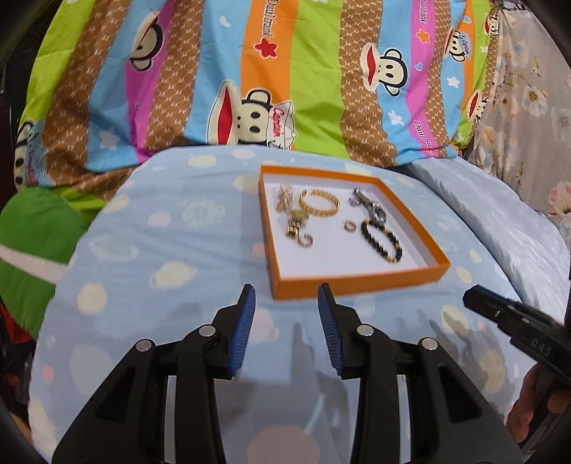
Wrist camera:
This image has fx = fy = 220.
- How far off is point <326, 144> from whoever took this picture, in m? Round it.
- Looks like 0.53 m.
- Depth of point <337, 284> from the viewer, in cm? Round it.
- Somewhere near 17 cm.
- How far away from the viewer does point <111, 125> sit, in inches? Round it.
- 14 in or so.
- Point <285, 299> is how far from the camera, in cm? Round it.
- That's 18 cm.
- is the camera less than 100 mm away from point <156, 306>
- No.
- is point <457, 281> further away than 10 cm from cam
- Yes.
